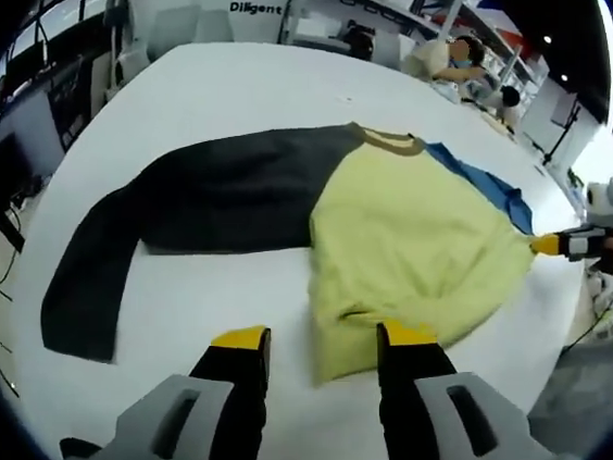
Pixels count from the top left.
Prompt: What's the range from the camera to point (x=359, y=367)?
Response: 12.6 centimeters

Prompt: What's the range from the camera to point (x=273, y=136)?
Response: 23.4 centimeters

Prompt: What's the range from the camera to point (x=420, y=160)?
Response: 30.3 centimeters

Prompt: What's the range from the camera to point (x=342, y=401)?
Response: 11.5 centimeters

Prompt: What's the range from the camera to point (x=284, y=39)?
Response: 167.8 centimeters

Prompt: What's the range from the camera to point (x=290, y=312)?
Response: 14.7 centimeters

